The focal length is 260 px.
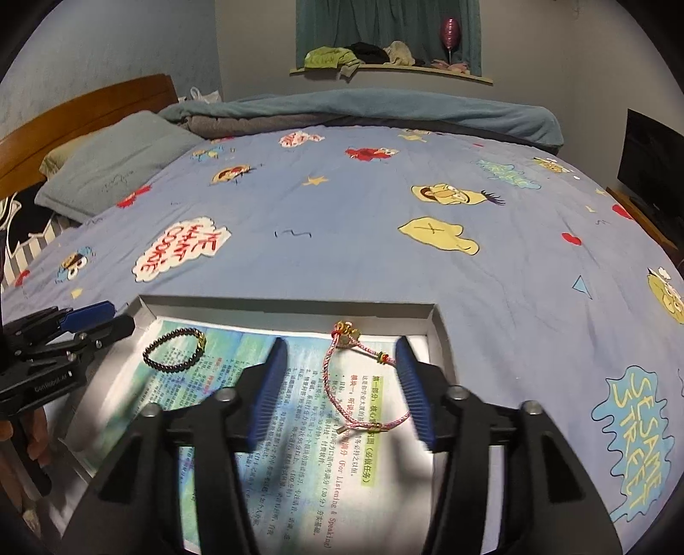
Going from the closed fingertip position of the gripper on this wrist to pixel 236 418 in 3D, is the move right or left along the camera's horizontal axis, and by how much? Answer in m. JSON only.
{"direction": "left", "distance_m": 0.032}

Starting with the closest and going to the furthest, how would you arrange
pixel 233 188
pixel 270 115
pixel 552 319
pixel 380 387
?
pixel 380 387, pixel 552 319, pixel 233 188, pixel 270 115

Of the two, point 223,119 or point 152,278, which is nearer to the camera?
point 152,278

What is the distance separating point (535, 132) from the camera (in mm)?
682

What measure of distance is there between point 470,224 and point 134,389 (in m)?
0.429

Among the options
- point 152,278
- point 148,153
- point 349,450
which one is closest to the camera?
point 349,450

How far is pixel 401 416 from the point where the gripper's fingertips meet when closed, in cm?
6.6

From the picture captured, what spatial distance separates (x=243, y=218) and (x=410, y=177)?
30.4 centimetres

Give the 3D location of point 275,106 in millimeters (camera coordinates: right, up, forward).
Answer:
(-256, 710, 884)

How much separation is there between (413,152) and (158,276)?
1.970 feet

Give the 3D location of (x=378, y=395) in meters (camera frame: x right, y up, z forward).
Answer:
(0.027, -0.077, 0.162)

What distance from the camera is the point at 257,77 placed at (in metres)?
1.640

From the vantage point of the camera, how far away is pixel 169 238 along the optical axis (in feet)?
1.160

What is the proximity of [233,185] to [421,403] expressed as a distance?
0.543 m

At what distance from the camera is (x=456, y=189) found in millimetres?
403

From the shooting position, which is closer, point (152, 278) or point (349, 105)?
point (152, 278)

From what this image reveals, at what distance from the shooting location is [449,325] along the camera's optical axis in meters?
0.202

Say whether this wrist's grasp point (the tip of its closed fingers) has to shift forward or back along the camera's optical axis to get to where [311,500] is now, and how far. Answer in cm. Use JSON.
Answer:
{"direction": "back", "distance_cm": 1.8}

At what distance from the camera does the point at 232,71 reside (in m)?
1.589

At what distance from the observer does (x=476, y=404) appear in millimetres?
69

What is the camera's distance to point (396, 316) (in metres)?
0.185

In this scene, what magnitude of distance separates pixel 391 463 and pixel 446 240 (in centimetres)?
24.7

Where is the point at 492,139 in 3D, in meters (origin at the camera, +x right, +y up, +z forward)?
(0.585, 0.535, 0.769)

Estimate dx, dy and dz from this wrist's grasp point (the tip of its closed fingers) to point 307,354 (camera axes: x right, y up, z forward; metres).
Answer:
(-0.025, -0.020, 0.062)

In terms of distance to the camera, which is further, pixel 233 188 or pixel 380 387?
pixel 233 188

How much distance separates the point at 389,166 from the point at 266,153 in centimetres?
36.7

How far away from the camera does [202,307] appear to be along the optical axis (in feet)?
0.702
